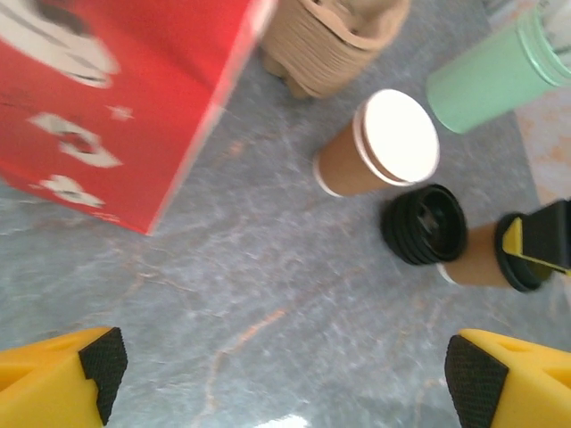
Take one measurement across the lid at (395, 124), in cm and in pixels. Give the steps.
Real span ≈ 9.0 cm
Edge pixels: (379, 91), (423, 179)
Apparent span = √((423 − 379)² + (179 − 91)²) = 98 px
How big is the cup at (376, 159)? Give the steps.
Real span ≈ 11.8 cm
Edge pixels: (340, 196), (425, 111)
Apparent span = √((425 − 340)² + (196 − 111)²) = 120 px
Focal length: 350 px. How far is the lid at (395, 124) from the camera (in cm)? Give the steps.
Distance from the camera = focal length × real span / apparent span = 350 × 9.0 / 98 = 32.1 cm
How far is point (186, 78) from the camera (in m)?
0.103
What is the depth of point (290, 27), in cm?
31.0
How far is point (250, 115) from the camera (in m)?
0.373
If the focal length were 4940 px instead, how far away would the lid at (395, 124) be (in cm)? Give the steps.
Distance from the camera = focal length × real span / apparent span = 4940 × 9.0 / 98 = 453.7 cm
